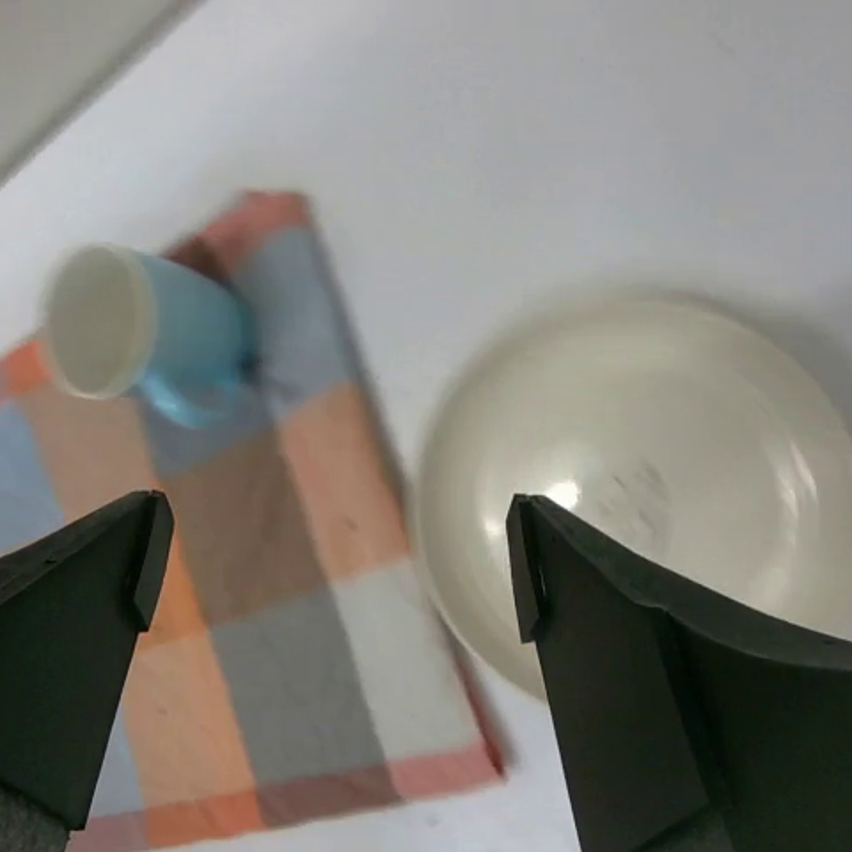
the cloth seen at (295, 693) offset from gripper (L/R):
Left: 4 centimeters.
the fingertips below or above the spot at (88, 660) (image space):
Above.
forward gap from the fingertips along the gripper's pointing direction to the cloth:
6 centimeters.
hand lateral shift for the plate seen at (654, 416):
Right: 14 centimeters.
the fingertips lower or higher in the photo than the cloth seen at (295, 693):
Higher.
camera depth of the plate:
33 centimeters.
